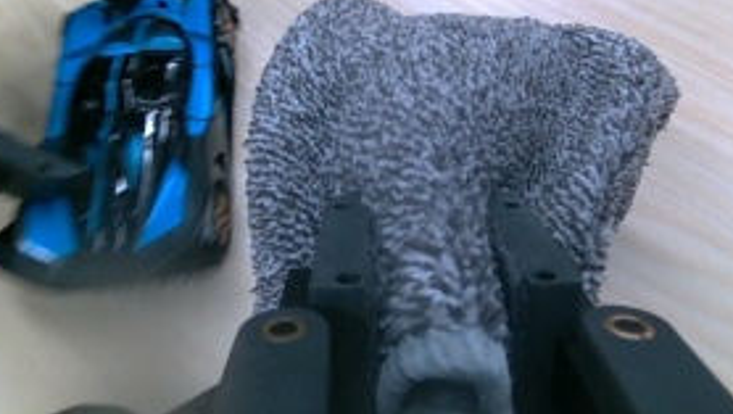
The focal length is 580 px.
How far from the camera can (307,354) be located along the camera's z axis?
64mm

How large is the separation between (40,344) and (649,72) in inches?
7.89

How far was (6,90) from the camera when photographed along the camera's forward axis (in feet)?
0.811

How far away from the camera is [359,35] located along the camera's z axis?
160mm

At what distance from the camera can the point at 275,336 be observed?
0.225ft

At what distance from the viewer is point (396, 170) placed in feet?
0.391

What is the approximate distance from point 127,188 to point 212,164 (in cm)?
2.7

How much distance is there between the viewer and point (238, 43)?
0.829 feet

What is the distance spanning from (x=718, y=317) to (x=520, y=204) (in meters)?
0.119

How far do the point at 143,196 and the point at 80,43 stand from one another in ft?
0.278

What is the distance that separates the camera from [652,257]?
193 millimetres

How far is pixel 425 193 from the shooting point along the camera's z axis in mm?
111

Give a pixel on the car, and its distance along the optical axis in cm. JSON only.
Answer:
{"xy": [125, 138], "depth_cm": 19.3}

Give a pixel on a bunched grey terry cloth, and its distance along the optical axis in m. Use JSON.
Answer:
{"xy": [457, 88], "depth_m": 0.138}

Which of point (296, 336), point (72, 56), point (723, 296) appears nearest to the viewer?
point (296, 336)

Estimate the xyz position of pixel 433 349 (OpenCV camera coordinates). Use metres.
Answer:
(0.010, 0.021, 0.083)

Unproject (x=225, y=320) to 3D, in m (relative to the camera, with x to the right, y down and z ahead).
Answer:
(-0.047, 0.038, 0.191)

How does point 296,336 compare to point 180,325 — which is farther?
point 180,325

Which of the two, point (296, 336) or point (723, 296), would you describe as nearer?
point (296, 336)
